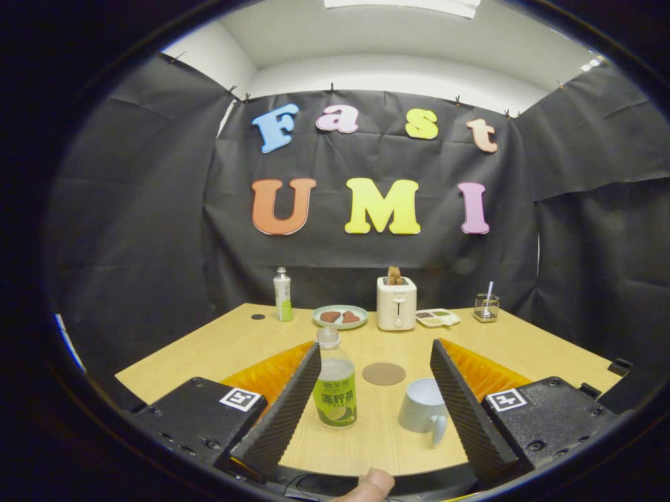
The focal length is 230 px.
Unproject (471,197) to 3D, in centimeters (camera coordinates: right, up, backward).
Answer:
(65.5, 31.1, -92.8)

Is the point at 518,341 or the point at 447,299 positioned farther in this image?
the point at 447,299

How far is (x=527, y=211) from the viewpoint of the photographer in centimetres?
86.4

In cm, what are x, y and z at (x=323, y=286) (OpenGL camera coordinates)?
(-5.4, -17.9, -97.7)

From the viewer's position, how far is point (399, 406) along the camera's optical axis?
10.82 inches

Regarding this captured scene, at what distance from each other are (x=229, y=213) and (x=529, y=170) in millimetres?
1661

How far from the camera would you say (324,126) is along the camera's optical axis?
1012mm

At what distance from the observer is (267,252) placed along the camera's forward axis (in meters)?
0.999

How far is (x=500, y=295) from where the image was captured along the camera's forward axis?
890mm

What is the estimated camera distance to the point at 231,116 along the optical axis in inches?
39.39

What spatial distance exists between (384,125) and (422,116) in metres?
0.246

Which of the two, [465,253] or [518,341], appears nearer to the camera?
[518,341]

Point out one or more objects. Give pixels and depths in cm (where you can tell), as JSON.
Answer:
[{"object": "round brown coaster", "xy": [384, 374], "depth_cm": 39.0}, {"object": "clear bottle", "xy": [333, 382]}, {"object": "pale blue cup", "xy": [425, 411], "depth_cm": 19.9}, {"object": "wire holder", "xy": [486, 307]}, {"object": "wooden table", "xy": [548, 352], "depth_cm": 30.4}, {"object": "small divided tray", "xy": [438, 317], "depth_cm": 70.7}]

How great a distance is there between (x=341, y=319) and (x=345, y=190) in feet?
2.098

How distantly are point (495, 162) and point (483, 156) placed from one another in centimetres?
7.9

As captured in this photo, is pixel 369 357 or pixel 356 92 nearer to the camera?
pixel 369 357

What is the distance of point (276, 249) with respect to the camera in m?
0.998

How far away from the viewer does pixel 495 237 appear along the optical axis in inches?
35.88
